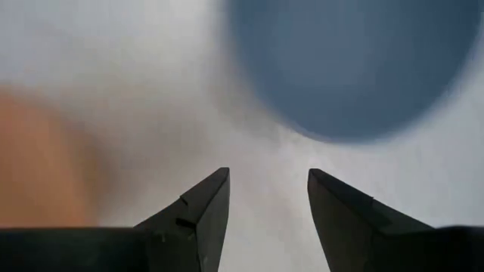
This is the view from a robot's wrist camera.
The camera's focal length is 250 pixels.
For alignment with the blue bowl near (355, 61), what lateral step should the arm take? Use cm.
Right by 7.0 cm
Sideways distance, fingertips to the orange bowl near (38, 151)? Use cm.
Left by 16.1 cm
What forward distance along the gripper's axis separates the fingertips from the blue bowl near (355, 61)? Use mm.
89 mm
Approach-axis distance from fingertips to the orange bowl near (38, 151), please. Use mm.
66 mm
